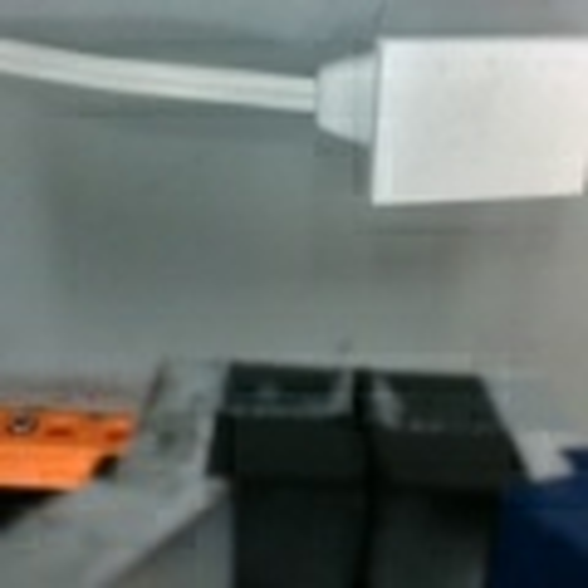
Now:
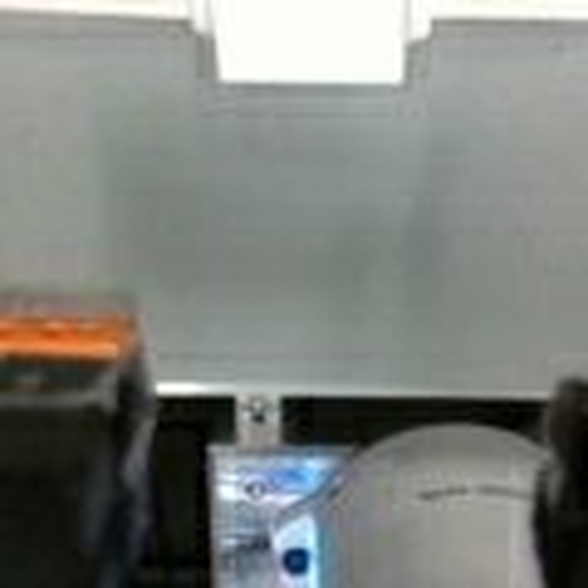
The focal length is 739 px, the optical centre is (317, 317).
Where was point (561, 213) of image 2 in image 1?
out of view
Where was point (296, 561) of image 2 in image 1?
out of view
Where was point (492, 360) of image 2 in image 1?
out of view
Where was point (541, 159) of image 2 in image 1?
out of view
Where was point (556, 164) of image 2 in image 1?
out of view
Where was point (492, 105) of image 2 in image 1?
out of view
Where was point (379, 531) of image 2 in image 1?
out of view
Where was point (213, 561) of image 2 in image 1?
out of view
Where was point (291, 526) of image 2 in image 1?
out of view
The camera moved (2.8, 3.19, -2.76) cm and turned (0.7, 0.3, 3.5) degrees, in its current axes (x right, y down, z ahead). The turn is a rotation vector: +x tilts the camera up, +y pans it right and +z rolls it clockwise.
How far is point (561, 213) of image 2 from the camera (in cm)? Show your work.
In image 1: out of view, so can't triangulate
Depth by eye ≈ 21.5 cm
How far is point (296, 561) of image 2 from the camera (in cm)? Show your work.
In image 1: out of view, so can't triangulate
Depth by eye ≈ 39.3 cm
